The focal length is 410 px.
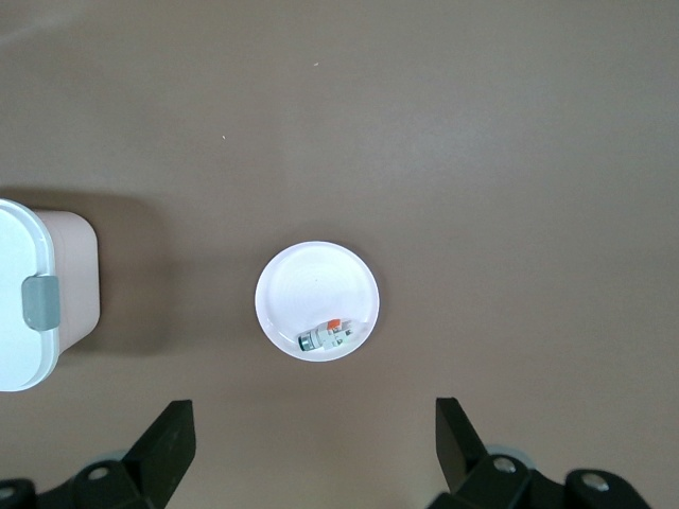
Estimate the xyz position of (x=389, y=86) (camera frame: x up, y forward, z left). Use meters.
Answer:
(0.238, 0.573, -0.067)

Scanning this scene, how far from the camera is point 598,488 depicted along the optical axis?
0.302 ft

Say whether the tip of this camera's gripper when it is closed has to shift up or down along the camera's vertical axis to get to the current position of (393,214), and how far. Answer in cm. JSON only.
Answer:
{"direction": "up", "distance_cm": 12.0}

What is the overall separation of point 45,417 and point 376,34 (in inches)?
31.13

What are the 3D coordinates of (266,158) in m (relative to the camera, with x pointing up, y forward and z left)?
(0.142, 0.594, 0.109)

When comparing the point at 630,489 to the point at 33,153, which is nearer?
the point at 630,489

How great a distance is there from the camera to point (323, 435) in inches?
26.20

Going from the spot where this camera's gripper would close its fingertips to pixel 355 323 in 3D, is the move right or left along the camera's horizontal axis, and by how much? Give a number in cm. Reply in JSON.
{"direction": "right", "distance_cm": 3.1}

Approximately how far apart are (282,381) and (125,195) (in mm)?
371

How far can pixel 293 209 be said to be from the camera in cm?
60.6

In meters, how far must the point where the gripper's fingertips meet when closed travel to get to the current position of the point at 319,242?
0.44

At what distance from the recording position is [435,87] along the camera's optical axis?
1.874ft

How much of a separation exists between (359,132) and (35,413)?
2.262 ft

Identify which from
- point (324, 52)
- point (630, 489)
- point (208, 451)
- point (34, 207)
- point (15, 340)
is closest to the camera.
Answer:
point (630, 489)

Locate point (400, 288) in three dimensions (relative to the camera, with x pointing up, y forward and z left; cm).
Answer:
(-5.0, 62.1, -8.8)

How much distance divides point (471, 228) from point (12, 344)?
24.03 inches

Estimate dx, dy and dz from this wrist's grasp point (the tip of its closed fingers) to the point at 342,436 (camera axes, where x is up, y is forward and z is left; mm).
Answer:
(-233, 501, -11)

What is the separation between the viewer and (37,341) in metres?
0.48

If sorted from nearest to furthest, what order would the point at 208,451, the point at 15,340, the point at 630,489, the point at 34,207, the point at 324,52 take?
the point at 630,489, the point at 15,340, the point at 324,52, the point at 34,207, the point at 208,451

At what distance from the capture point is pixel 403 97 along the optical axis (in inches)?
22.62

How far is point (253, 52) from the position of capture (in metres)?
0.57

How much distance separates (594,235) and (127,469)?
2.149 feet

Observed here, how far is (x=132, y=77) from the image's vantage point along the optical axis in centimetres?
58.0

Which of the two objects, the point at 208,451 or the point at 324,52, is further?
the point at 208,451

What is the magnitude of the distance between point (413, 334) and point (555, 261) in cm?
23.7

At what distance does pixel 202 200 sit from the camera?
607 mm

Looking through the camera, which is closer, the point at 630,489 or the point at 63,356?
the point at 630,489
